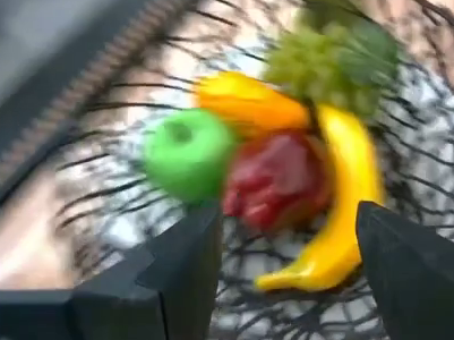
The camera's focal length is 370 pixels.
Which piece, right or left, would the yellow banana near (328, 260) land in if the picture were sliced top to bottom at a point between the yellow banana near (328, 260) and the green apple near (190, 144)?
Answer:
right
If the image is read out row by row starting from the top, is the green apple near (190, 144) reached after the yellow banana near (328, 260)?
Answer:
no
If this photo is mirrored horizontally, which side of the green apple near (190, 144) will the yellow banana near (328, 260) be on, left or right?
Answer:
left
